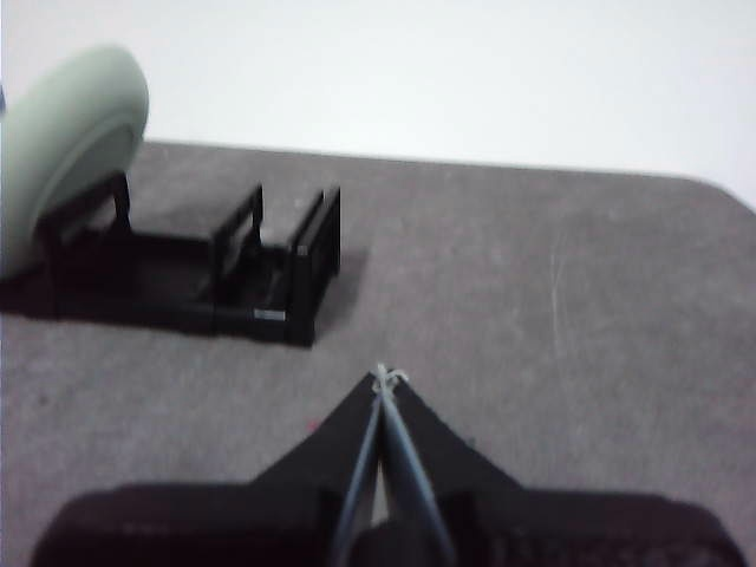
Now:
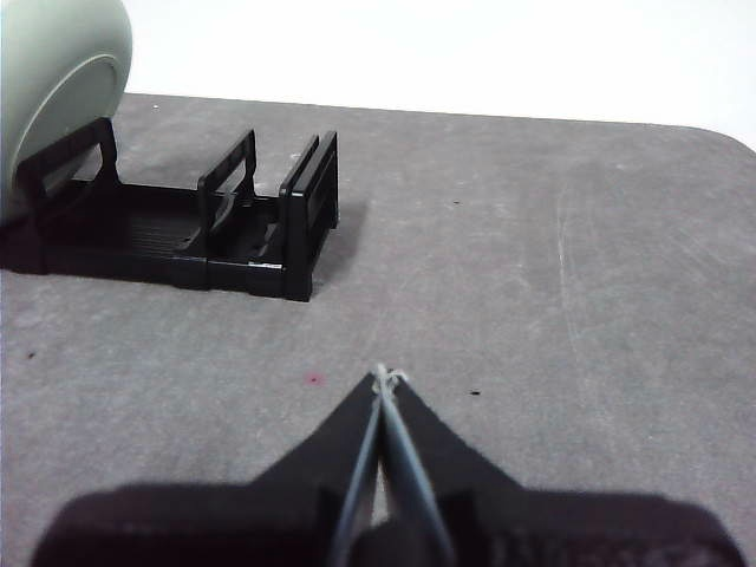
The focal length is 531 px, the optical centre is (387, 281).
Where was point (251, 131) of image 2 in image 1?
[258, 187]
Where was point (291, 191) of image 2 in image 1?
[296, 244]
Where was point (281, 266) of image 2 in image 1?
[285, 313]
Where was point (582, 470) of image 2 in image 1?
hidden
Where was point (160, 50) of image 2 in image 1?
[172, 101]
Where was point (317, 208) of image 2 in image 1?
[320, 257]
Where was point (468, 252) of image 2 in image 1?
[465, 300]
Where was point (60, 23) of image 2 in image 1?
[84, 89]
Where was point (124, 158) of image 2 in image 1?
[135, 206]
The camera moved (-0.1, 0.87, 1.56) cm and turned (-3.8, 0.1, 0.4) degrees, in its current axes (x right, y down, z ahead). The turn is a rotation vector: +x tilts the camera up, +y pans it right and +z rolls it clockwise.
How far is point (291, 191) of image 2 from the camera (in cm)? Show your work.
In image 1: (296, 244)
Lens distortion: small
Without the rotation = (296, 244) rotated by (3.8, -0.1, -0.4) degrees = (294, 209)
Parallax in y = 209 − 191 = 18 px
Pixels from centre = 209 − 281 = -72 px
Depth = (focal length × move down − pixels from centre × move ahead) ÷ parallax = (531 × 0.87 − (-72) × 1.56) ÷ 18 = (461.97 − (-112.32)) ÷ 18 = 574.29 ÷ 18 = 31.9 cm
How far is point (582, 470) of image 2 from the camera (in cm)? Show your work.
In image 1: hidden, so can't triangulate
Depth ≈ 25.1 cm
